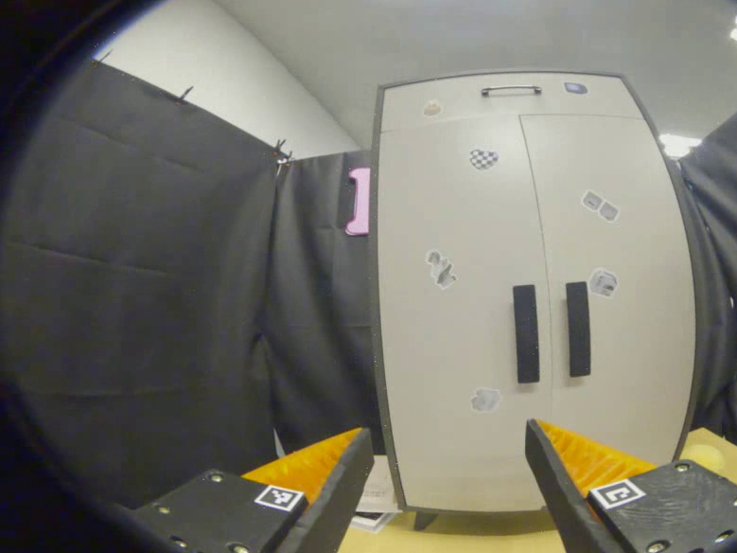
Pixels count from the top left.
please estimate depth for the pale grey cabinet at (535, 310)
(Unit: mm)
approx. 326 mm

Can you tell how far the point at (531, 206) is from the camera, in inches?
approx. 15.1 in

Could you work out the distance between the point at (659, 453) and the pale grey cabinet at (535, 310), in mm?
approx. 397 mm

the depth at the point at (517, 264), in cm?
approx. 38.5 cm

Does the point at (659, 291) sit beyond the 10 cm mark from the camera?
yes

